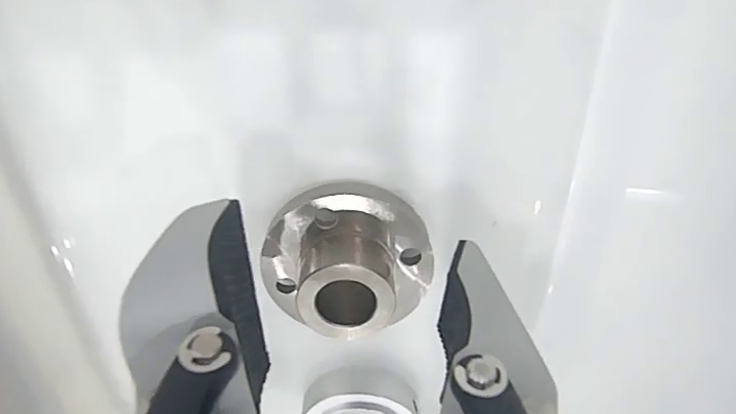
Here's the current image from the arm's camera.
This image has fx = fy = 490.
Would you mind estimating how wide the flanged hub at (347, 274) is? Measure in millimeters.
53 millimeters
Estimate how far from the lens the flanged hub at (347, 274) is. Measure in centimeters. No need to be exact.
14 centimeters
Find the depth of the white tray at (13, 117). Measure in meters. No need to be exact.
0.14 meters
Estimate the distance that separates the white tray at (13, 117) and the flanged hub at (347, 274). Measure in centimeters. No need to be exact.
11 centimeters
